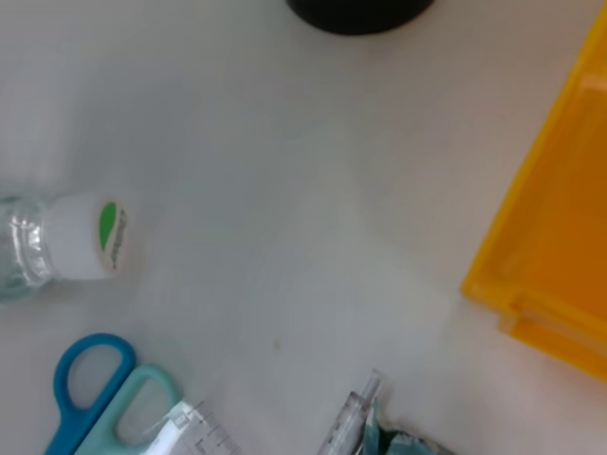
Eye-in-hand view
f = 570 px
Q1. Which is nearer to the camera, would you say: point x=493, y=61 or the bottle cap at x=83, y=237? Reply in plain English.
A1. Pretty sure it's the bottle cap at x=83, y=237.

Q2. How far into the scene is point x=215, y=144, counting from the camera? (in metres) Reply in plain English.
A2. 0.252 m from the camera.

Q3. Distance of point x=435, y=342 relative to the bottle cap at x=83, y=237? (in metres) Reply in plain English.
A3. I get 0.132 m.

